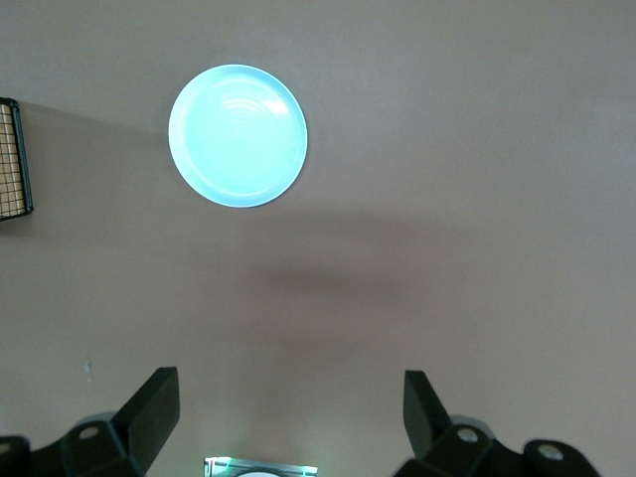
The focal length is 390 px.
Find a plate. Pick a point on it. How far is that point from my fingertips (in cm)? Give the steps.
Where the fingertips would meet: pixel (295, 380), depth ~ 16.4 cm
Plate: pixel (237, 128), depth ~ 52.2 cm
Ahead = object depth - fingertip depth = 52.2 - 16.4 = 35.8 cm
Right of the fingertips ~ -10.3 cm
Down from the fingertips ~ -21.1 cm
Straight-line distance = sqrt(ahead**2 + right**2 + down**2) = sqrt(35.8**2 + (-10.3)**2 + (-21.1)**2) = 42.8 cm
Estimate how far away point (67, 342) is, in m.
0.611
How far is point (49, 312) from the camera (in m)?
0.598
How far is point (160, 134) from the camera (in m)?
0.530
